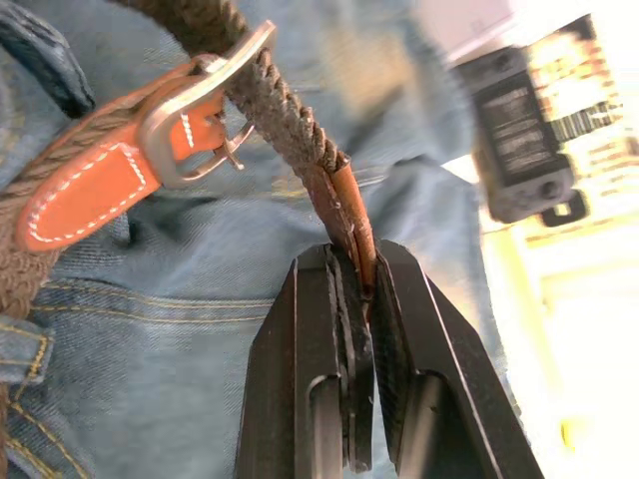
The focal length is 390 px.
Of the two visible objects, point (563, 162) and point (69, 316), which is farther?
point (563, 162)

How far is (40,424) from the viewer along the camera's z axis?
10.8 centimetres

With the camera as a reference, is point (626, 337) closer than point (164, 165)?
No

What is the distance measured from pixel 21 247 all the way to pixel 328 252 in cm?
6.3

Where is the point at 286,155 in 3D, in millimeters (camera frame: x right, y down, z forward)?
(-7, -16, 81)

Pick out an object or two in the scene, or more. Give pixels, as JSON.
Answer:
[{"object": "buckle", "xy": [195, 111]}]

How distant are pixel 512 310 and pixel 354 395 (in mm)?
490

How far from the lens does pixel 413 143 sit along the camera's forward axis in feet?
1.02

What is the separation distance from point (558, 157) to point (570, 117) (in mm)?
66

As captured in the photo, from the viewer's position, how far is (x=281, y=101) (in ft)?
0.25

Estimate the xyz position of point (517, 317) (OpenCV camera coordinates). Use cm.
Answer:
(25.0, 10.6, 48.3)

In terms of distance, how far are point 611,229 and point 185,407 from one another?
1.851ft

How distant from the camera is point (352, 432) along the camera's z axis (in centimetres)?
6.7

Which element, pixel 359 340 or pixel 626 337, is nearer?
pixel 359 340

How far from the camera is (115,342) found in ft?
0.43

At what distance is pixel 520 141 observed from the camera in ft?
1.73

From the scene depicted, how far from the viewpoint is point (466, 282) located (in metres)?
0.38

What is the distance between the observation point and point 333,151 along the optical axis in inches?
2.93
